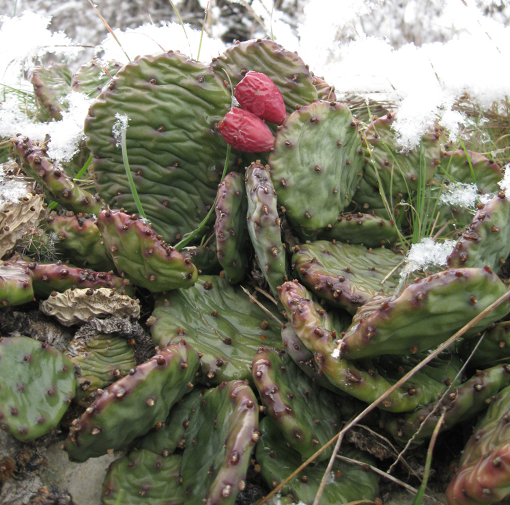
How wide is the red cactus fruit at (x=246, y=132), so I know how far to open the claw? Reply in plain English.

Somewhere near 1.9 cm.

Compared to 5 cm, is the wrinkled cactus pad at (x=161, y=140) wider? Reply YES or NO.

YES.

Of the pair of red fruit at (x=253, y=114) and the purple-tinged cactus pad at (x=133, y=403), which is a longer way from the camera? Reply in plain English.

The pair of red fruit is further.

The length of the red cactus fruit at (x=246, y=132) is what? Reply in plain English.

It's about 2.8 cm long.

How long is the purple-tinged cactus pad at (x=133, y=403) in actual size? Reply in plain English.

Around 6.8 cm, longest side.

